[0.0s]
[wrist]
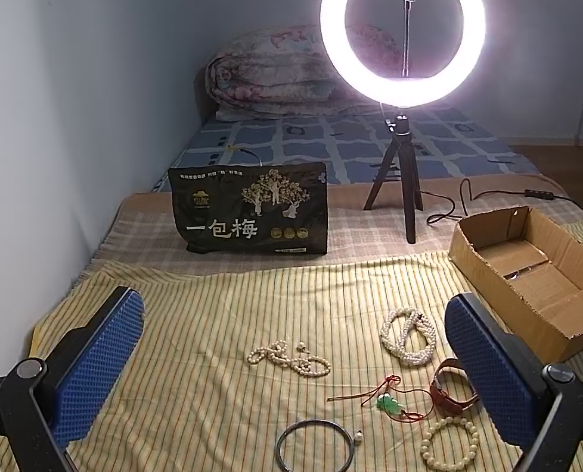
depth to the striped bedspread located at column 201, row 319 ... 45.9 cm
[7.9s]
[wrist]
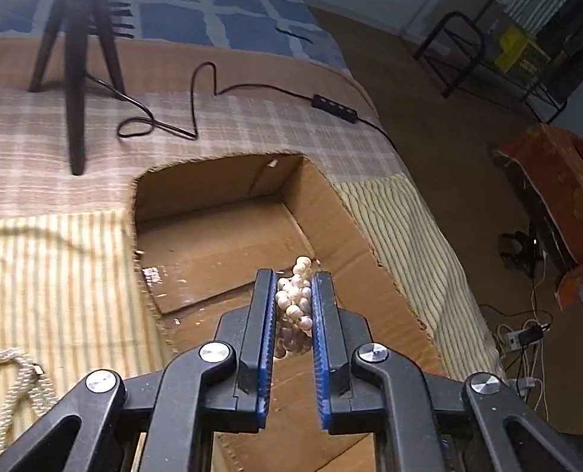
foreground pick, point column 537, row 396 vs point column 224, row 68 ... Point column 224, row 68
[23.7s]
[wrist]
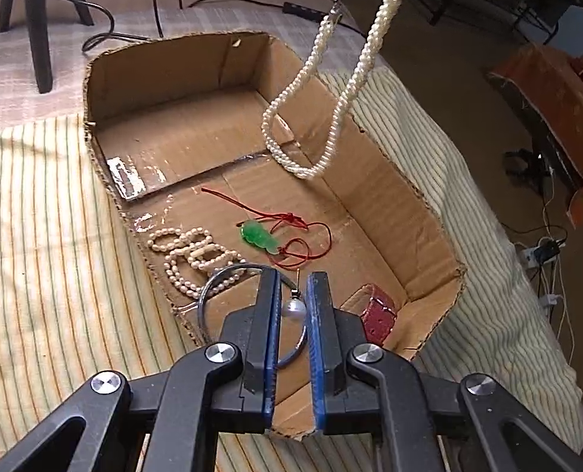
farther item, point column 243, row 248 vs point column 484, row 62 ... Point column 484, row 62
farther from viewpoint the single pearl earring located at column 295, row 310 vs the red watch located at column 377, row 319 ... The single pearl earring
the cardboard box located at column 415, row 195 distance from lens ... 25.0 cm
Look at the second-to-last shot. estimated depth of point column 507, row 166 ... 148.9 cm
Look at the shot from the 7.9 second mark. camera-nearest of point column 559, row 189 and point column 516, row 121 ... Point column 559, row 189
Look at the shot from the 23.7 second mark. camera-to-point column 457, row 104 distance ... 120.6 cm
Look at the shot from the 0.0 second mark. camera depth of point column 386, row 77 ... 49.4 cm
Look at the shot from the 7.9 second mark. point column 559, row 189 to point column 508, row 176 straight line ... 28.0 cm
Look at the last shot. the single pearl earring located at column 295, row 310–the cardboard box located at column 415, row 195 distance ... 11.6 cm
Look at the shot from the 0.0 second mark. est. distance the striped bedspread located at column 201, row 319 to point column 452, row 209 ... 49.9 cm
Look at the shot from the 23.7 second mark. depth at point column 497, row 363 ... 28.6 cm
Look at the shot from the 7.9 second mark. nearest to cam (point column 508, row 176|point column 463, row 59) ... Point column 508, row 176
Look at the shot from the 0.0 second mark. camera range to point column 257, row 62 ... 117.2 cm
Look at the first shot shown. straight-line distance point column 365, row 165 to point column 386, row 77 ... 41.7 cm
